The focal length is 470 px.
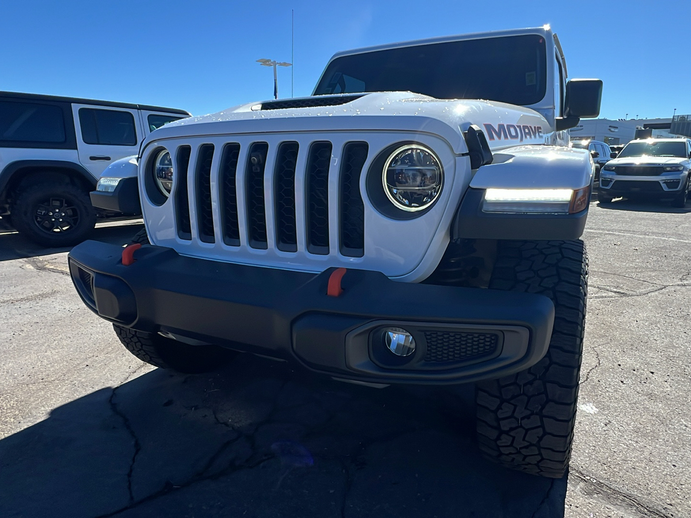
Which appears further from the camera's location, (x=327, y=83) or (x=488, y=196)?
(x=327, y=83)

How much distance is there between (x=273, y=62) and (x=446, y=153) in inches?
568

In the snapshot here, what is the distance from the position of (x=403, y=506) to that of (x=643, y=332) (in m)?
2.35

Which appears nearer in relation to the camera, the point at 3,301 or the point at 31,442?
the point at 31,442

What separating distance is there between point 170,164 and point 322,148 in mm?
792

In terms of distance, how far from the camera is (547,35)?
3037mm

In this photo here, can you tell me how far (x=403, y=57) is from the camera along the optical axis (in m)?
3.30

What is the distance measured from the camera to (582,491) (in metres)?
1.69

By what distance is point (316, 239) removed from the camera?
174 centimetres

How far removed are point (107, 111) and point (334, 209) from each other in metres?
6.75

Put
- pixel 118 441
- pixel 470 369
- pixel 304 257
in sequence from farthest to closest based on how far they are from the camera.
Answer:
pixel 118 441, pixel 304 257, pixel 470 369

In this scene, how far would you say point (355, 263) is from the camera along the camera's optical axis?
1633 millimetres

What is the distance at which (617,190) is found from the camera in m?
10.5

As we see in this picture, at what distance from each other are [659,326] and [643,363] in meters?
0.73

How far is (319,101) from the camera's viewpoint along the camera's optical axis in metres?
2.03

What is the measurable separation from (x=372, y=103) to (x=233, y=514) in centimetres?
157

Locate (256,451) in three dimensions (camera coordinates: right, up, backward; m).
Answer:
(-0.37, -0.81, -2.02)

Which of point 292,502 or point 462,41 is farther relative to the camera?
point 462,41

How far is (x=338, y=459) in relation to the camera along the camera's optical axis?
194 centimetres

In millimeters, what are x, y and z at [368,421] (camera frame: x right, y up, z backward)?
(112, -762, -2199)

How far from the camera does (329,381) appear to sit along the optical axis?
102 inches

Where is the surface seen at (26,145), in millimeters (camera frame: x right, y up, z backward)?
(-4051, 1443, -6313)

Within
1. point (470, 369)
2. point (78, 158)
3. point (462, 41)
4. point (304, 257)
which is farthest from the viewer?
point (78, 158)
